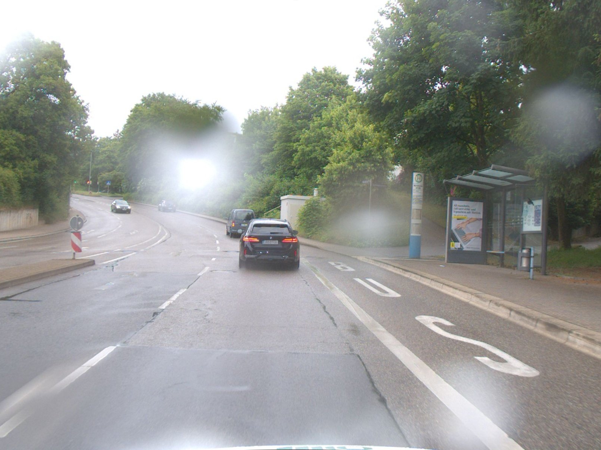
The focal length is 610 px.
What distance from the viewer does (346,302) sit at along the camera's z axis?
1174 centimetres

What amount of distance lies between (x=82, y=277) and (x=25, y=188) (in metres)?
25.4

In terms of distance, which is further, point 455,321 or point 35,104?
point 35,104

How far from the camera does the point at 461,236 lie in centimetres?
2221

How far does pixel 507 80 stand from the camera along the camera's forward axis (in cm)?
2060

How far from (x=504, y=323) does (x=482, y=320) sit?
1.18 ft

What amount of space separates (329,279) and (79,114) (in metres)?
31.5

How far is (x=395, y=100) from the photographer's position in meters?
22.7

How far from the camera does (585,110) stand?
14.4 meters

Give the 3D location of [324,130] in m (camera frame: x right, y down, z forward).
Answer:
(2.27, -8.40, 56.52)

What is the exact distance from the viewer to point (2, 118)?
39.0m

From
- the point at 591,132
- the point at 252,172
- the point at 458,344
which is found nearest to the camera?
the point at 458,344

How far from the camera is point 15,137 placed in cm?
3920

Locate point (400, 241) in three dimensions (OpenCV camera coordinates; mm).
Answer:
(5448, 854, 32948)

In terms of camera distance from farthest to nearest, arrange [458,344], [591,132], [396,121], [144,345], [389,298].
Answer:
1. [396,121]
2. [591,132]
3. [389,298]
4. [458,344]
5. [144,345]

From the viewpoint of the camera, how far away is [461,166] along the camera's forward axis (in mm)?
23070

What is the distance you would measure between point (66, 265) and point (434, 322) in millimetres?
11325

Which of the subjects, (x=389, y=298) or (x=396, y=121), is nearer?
(x=389, y=298)

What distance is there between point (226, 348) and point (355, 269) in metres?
12.6

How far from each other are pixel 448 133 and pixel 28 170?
29.1 meters

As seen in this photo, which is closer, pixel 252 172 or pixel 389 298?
pixel 389 298

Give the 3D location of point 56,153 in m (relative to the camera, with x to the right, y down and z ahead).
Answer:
(-17.89, -5.02, 44.26)

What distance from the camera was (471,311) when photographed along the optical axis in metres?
11.0
